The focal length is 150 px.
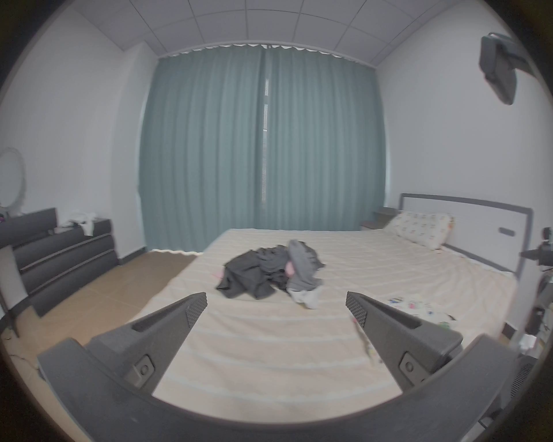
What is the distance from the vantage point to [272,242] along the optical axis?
1.098 meters

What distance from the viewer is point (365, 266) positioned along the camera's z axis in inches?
27.89

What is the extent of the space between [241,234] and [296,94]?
68.42 inches

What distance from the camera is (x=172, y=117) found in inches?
54.02

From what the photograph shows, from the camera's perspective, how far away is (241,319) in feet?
1.252

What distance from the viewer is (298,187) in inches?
65.66

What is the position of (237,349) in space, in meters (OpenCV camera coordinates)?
(-0.090, 0.306, 0.281)

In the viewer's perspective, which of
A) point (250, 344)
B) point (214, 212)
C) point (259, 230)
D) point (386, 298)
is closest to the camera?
point (250, 344)

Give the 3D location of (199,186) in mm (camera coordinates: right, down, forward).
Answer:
(-877, -391, 1573)

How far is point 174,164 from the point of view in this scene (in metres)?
1.500

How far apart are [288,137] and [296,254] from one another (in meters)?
1.458

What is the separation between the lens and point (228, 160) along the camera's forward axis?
153.8 cm

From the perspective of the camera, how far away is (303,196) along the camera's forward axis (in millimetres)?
1691

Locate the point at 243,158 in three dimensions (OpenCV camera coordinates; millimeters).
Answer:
(-354, -680, 1544)

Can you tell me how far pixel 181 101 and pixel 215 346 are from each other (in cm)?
231.8

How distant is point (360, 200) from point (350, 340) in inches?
71.84

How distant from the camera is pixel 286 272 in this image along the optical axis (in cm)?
56.3

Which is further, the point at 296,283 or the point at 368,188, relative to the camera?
the point at 368,188

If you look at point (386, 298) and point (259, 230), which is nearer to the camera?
point (386, 298)

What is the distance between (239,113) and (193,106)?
604mm

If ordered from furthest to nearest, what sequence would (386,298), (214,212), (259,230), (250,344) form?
(214,212) > (259,230) > (386,298) > (250,344)

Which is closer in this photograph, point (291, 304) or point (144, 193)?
point (291, 304)

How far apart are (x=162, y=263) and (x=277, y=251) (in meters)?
1.528
